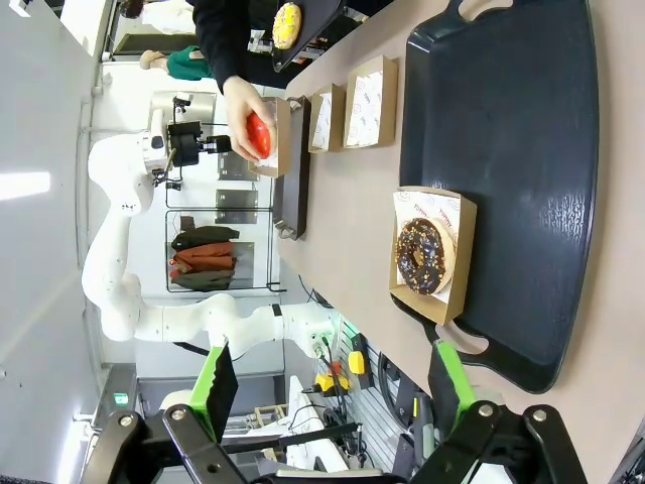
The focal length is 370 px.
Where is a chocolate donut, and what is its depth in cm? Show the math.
Pixel: (424, 244)
Edge pixels: (425, 219), (425, 294)
Size in pixels = 294 - 219 = 75 px
Real size ≈ 8.9 cm
Distance = focal length * real size / size in pixels = 370 * 8.9 / 75 = 43.9 cm
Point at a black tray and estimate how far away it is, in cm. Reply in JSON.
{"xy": [500, 113], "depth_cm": 33.1}
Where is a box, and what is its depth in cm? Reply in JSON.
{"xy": [433, 308], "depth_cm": 41.0}
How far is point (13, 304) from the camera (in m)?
1.883
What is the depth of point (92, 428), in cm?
299.6
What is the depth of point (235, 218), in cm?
404.6
